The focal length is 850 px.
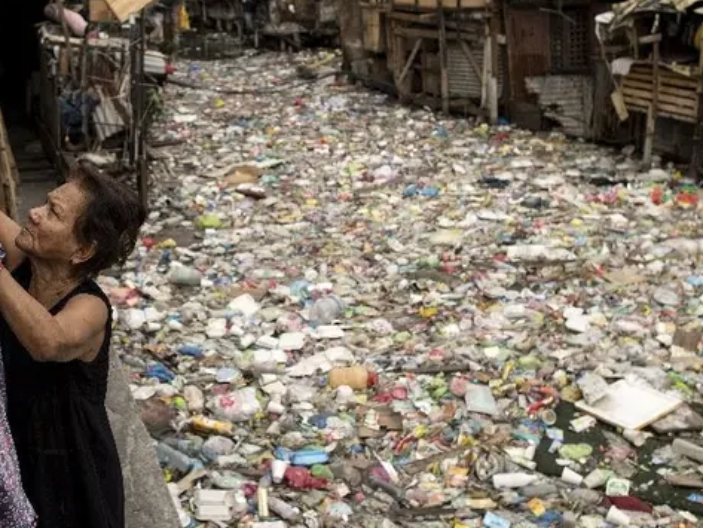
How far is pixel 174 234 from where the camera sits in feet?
29.9

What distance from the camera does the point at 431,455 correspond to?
5.09m

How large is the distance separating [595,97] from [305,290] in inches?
310

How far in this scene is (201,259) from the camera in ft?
27.2

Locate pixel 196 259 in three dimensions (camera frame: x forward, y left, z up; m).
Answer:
(8.30, 1.53, 0.04)

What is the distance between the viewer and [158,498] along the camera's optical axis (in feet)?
12.7

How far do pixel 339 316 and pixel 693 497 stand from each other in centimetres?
305

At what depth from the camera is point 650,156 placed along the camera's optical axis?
1182cm

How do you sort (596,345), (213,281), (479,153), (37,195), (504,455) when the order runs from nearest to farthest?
(504,455) < (596,345) < (213,281) < (37,195) < (479,153)

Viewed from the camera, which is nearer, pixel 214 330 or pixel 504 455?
pixel 504 455

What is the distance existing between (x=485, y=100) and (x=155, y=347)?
1064 cm

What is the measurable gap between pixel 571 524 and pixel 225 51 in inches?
1094

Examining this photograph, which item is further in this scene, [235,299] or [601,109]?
[601,109]

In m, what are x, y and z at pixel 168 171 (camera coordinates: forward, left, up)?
(11.65, 2.56, 1.29)

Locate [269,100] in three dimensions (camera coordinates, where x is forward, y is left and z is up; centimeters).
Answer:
(1841, 179, 358)

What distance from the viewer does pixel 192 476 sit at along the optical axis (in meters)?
4.72

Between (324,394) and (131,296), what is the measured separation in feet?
7.54

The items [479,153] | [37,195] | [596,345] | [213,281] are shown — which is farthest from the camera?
[479,153]

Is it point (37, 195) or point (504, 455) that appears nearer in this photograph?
point (504, 455)

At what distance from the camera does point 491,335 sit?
665cm

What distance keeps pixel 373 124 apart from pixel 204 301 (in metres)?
8.91

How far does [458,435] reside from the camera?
530cm

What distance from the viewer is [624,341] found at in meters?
6.54
